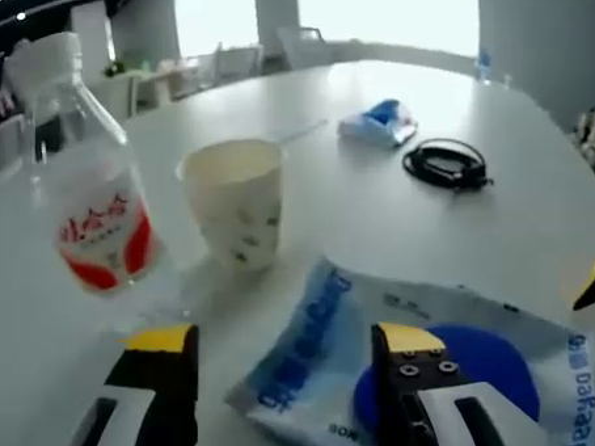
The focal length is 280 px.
Question: What's the range from the camera to point (397,164)? (in centimetres) Format: JSON
Answer: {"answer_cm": 32.7}

Question: Measured from the camera, is point (306,87) farther than point (215,252)? Format: JSON
Answer: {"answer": true}

Question: Compute the depth of point (311,138) in camera coordinates. (in centimetres) Format: JSON
Answer: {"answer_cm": 40.9}

Question: Point (212,0) or point (115,49), farther from camera? Format: JSON
Answer: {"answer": "point (115,49)"}

Question: Need depth of point (231,67) from the camera. (in centimetres) Format: JSON
Answer: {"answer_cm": 222.2}

